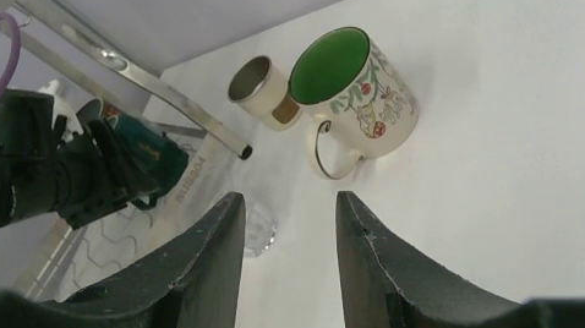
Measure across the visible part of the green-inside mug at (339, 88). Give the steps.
True size: about 14.3 cm
Opposite edges: (314, 43), (377, 156)
Size in pixels = sqrt((377 - 314)^2 + (156 - 43)^2) = 129 px
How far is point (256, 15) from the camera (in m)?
0.848
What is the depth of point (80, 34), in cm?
56.5
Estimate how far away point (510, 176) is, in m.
0.421
